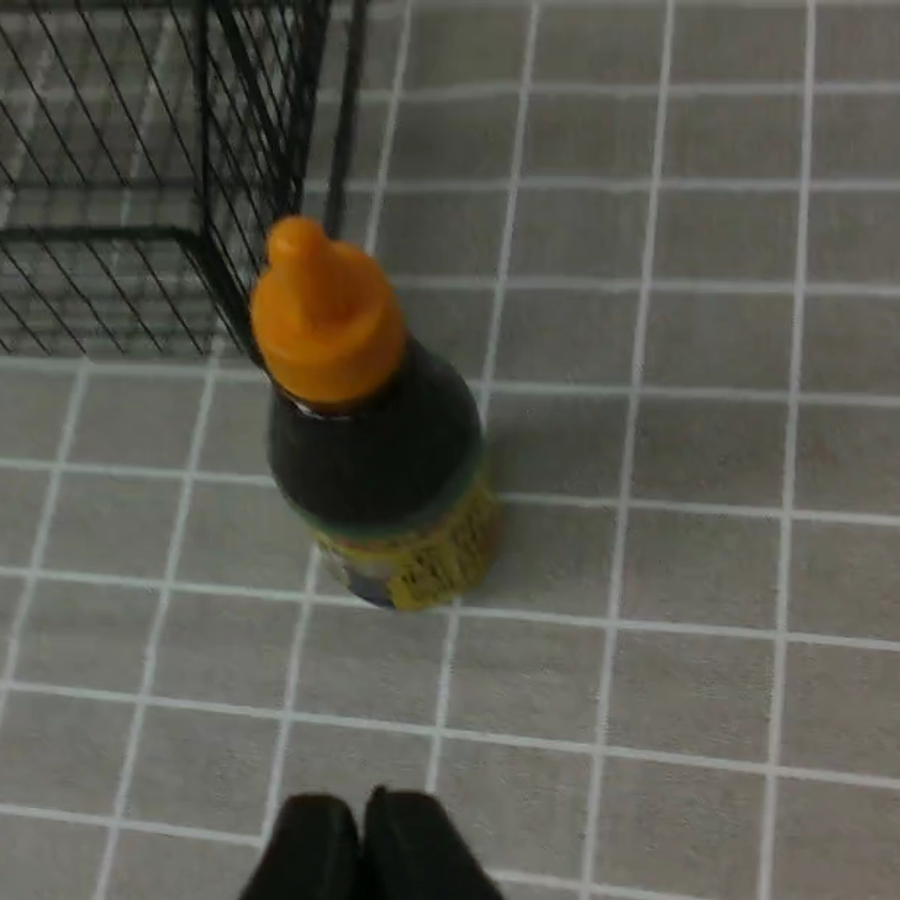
- Depth reading at the cap, in centimeters? Round it.
= 28
- Width across the cap, please. I need it in centimeters. Round it.
= 3
- Estimate the real-world distance between the cap at (326, 311) and the small bottle at (378, 442). I need it in centimeters. Round it.
= 4
